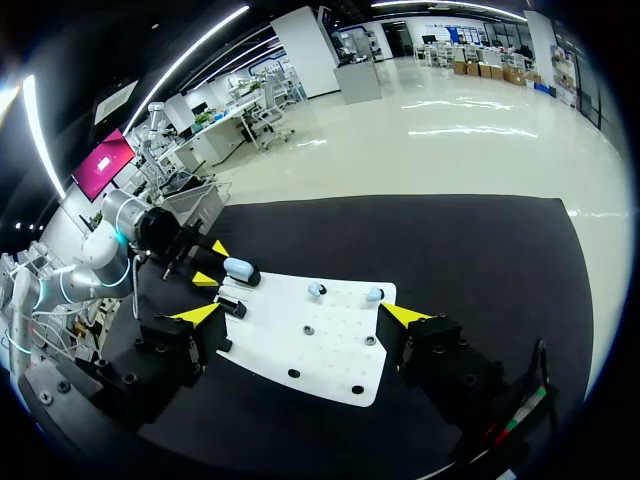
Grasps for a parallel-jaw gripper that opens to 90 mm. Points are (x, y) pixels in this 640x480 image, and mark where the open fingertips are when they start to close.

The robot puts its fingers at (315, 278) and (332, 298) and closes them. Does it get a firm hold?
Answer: Yes

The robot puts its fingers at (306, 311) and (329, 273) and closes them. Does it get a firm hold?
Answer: Yes

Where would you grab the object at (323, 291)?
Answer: [[306, 300], [330, 282]]

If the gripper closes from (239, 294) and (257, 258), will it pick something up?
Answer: Yes

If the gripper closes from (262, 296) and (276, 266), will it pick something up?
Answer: No

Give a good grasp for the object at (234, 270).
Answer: [[224, 288], [265, 260]]

